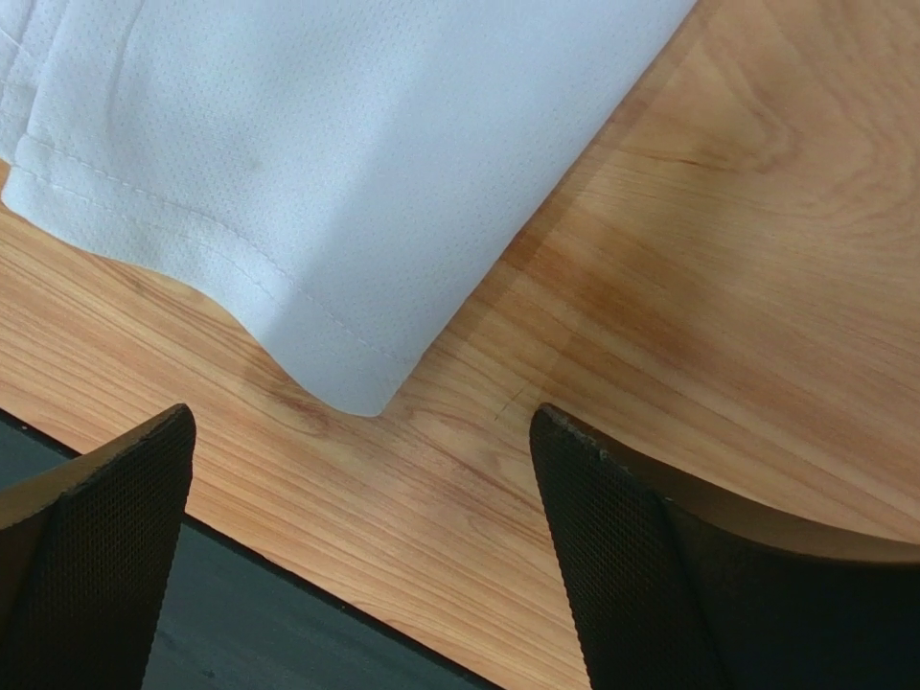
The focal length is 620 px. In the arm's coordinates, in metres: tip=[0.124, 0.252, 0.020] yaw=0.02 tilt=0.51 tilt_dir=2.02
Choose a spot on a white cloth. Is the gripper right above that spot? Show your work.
White cloth: at (306, 151)
Where the gripper would land: (372, 401)
Offset right in the image ≈ -0.015 m
Offset up in the image ≈ 0.059 m
Image right, in the arm's axes = (cos(yaw), sin(yaw)) = (cos(0.02), sin(0.02)) = (1.000, 0.020)
Image up, in the arm's axes = (-sin(yaw), cos(yaw)) = (-0.020, 1.000)
Move = offset right × image right + offset up × image up = -0.015 × (1.000, 0.020) + 0.059 × (-0.020, 1.000) = (-0.016, 0.059) m
Goal = tip + move = (0.124, 0.252) + (-0.016, 0.059) = (0.108, 0.311) m
Length of the move = √((-0.016)² + 0.059²) = 0.061 m
Lined up (within 0.02 m)? 0.061 ≥ 0.02, so no
